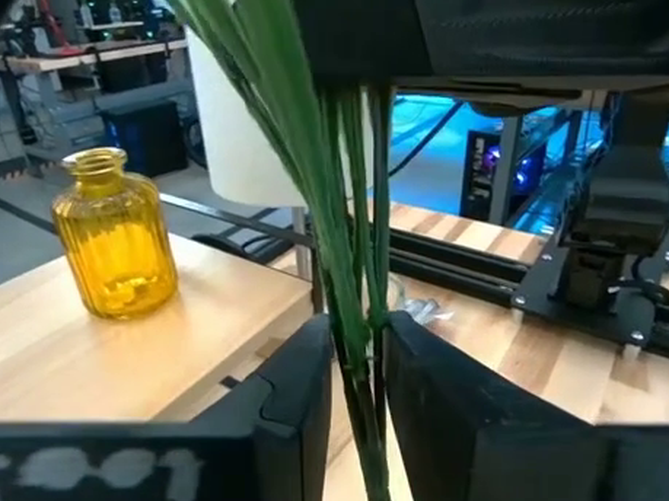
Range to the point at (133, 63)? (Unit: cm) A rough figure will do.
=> 329 cm
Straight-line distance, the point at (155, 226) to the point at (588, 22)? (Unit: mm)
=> 258 mm
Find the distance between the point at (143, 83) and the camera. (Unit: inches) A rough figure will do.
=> 133 in
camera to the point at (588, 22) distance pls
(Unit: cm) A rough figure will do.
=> 7 cm
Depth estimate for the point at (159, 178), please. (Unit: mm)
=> 3296 mm
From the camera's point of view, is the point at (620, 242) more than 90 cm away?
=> nope
